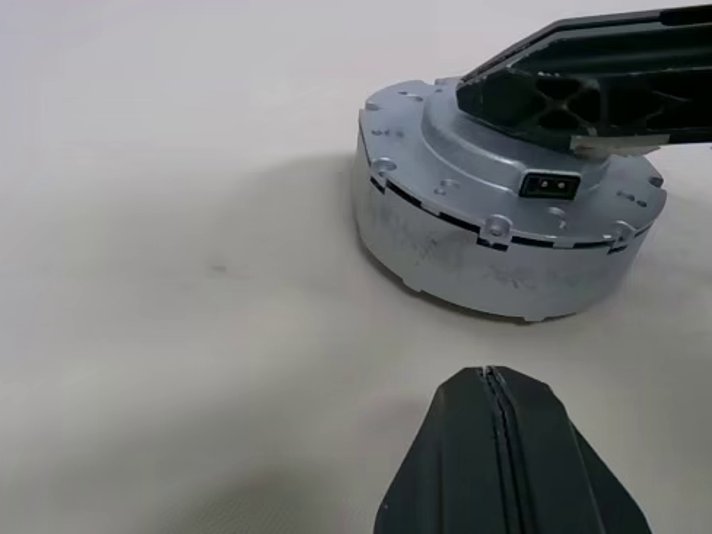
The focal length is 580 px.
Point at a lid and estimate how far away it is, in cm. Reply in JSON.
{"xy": [508, 188], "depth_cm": 15.8}
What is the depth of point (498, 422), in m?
0.074
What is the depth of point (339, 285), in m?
0.172
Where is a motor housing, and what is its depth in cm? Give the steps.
Location: (480, 270)
Edge pixels: (450, 303), (520, 141)
Apparent size = sqrt((520 - 450)^2 + (303 - 141)^2) = 176 px
True size: about 4.9 cm
Depth = focal length * true size / apparent size = 580 * 4.9 / 176 = 16.1 cm
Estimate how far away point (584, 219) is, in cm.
15.9
